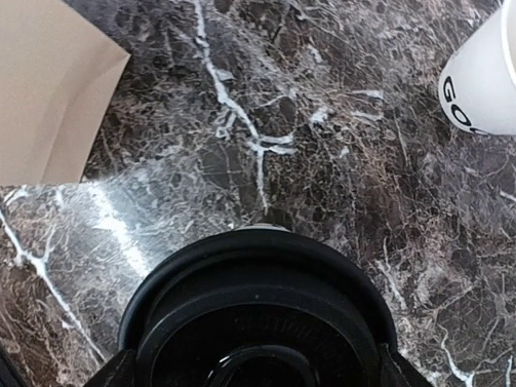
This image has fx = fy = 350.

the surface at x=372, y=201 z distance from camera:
243 mm.
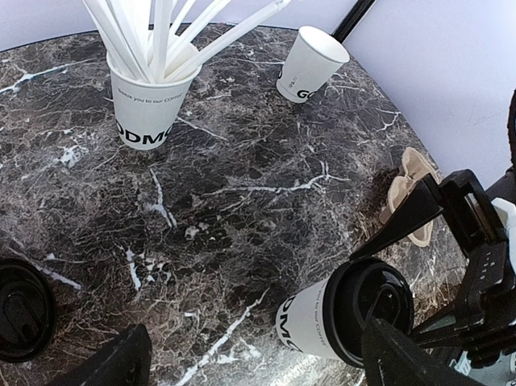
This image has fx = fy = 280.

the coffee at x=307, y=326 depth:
194 mm.
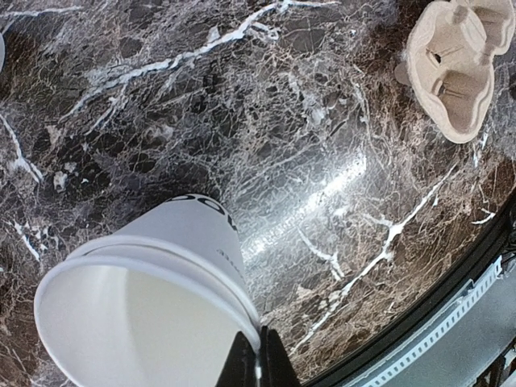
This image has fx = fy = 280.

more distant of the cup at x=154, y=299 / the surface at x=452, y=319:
The surface at x=452, y=319.
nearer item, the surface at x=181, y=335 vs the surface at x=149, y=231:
The surface at x=149, y=231.
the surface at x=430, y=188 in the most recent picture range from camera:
232 mm.
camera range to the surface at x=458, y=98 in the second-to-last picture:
538 mm.
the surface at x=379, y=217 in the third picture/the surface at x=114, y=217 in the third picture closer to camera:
The surface at x=114, y=217 in the third picture.
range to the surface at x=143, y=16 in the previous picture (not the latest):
204 mm.
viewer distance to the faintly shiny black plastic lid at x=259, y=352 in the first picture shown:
85 mm.
